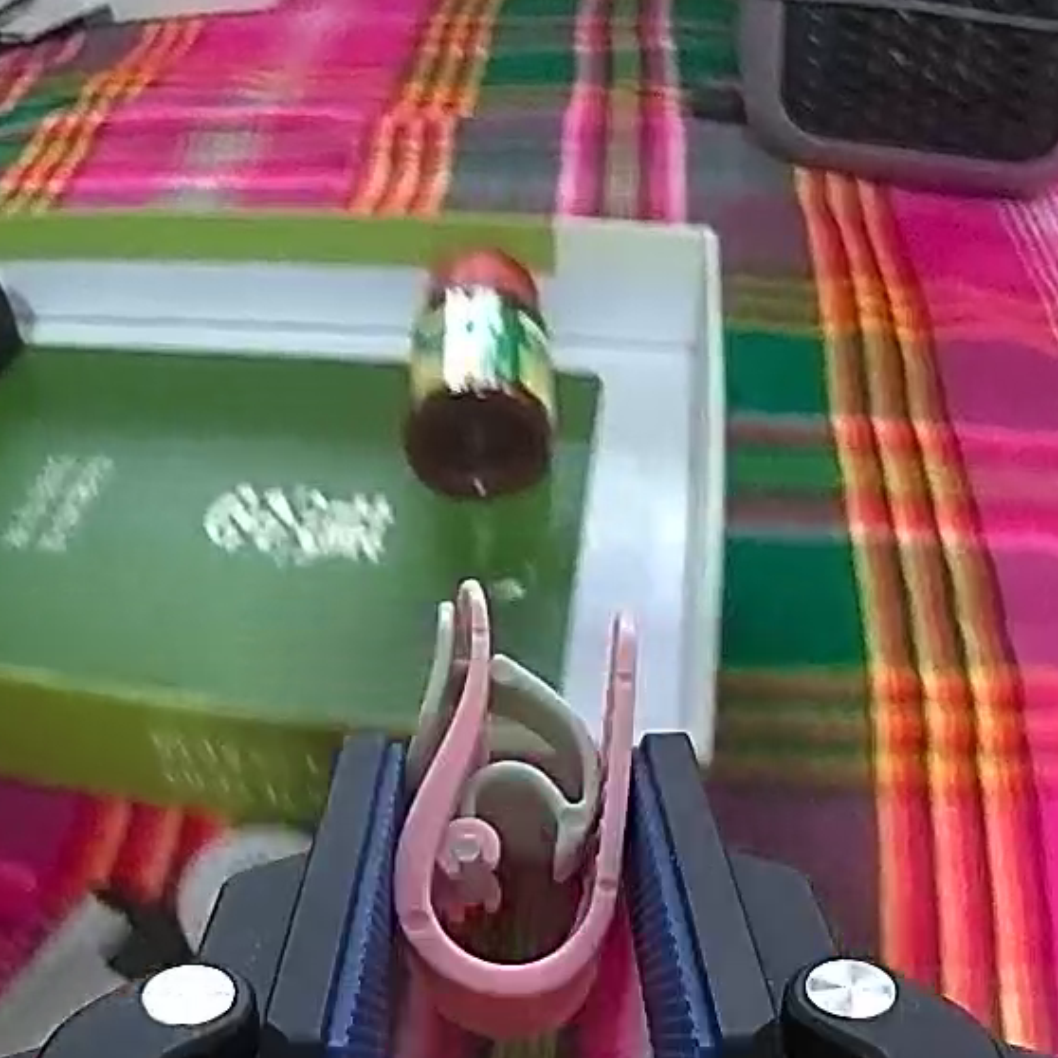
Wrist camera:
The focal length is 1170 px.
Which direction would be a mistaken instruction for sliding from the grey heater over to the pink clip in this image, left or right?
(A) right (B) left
A

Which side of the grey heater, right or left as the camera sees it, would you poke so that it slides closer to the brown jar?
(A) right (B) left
A

